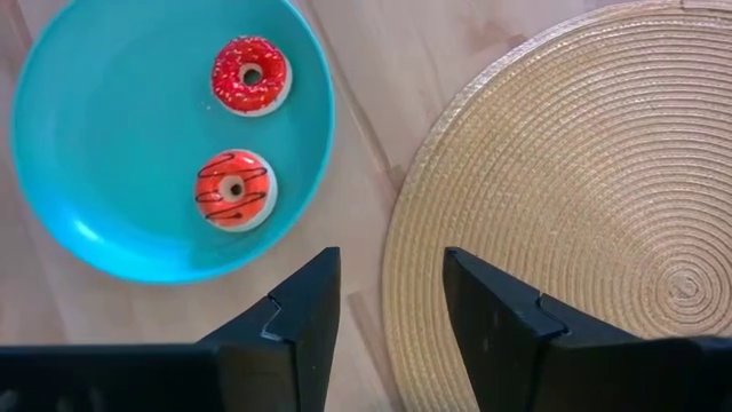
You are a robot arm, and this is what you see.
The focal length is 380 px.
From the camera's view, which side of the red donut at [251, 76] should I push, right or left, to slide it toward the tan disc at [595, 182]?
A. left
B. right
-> A.
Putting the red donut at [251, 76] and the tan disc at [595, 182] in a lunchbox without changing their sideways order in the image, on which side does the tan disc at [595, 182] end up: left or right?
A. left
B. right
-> B.
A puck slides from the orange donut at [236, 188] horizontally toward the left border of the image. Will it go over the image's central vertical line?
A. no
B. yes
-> A.
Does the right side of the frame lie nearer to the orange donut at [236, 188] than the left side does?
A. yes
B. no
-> B.
